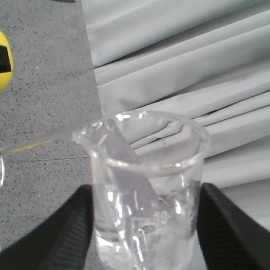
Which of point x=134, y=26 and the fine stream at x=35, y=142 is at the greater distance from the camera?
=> I'd go with point x=134, y=26.
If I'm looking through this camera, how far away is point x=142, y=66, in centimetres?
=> Roughly 60.3cm from the viewpoint.
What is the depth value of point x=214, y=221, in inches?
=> 3.7in, roughly.
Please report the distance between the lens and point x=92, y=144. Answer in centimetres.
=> Around 12.6cm.
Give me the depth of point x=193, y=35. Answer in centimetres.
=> Roughly 58.8cm.
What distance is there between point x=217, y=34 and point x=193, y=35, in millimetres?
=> Best guess: 66mm.
